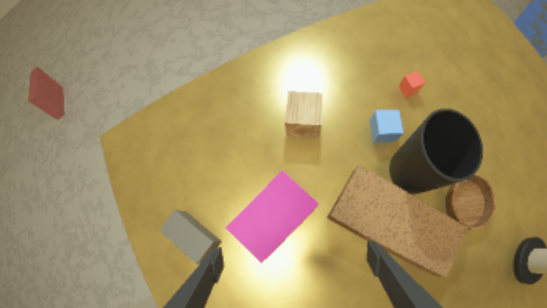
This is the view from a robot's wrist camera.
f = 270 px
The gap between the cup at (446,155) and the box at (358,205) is 10 millimeters.
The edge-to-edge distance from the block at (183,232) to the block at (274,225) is 29 millimeters.
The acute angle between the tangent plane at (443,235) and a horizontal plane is 0 degrees.
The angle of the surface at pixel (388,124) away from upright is 90 degrees.
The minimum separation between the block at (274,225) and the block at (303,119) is 70 millimeters.
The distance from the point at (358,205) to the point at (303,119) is 139 millimeters.
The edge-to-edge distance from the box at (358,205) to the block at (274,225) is 20 millimeters.
